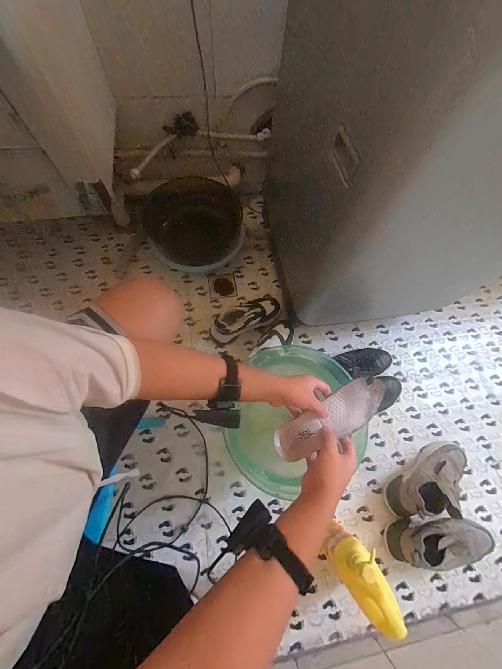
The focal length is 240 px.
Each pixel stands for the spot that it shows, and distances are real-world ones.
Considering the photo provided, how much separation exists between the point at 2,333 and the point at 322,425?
458 mm

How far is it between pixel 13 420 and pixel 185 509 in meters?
0.598

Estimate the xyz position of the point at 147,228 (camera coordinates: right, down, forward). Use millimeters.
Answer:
(-390, -400, 923)

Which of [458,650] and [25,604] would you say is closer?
[25,604]

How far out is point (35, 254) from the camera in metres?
0.847

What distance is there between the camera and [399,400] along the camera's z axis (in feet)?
2.669

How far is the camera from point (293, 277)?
95.6 cm

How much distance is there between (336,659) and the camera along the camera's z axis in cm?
56.5

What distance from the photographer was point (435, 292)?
0.721 metres

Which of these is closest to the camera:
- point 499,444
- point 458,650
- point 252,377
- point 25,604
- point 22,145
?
point 25,604

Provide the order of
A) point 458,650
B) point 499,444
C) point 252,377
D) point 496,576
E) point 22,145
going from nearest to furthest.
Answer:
point 252,377
point 22,145
point 458,650
point 496,576
point 499,444

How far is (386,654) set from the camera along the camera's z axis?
0.553 meters

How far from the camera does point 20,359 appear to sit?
21.2cm

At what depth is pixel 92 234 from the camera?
90.4 cm

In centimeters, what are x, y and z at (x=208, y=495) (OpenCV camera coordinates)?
(-11.9, 45.2, 68.4)

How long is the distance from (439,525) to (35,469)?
0.877 m

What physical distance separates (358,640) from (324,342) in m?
0.769

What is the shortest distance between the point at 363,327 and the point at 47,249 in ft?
3.884

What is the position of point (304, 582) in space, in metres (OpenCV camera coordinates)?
(0.064, 0.292, 0.287)

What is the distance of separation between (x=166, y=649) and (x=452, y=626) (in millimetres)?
791

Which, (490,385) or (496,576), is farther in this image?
(490,385)

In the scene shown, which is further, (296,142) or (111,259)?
(111,259)

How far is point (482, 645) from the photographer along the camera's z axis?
53.5 cm
